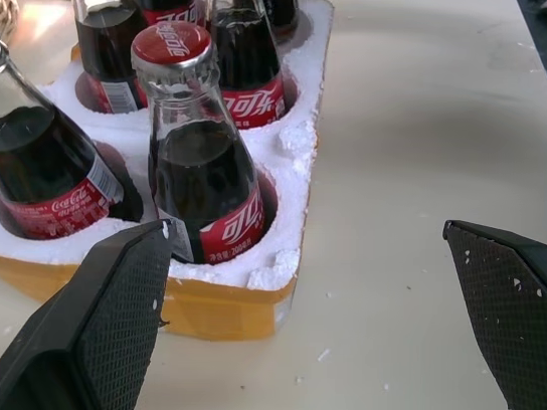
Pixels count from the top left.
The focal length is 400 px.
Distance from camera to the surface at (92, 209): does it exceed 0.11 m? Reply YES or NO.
YES
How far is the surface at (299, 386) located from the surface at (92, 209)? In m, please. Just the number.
0.150
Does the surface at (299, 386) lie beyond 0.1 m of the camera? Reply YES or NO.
YES
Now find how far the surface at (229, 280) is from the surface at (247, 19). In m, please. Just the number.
0.134
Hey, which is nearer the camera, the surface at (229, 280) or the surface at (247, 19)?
surface at (229, 280)
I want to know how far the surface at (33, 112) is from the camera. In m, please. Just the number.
0.164
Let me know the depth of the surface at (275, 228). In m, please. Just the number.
0.186
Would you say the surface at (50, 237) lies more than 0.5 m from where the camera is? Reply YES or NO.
NO
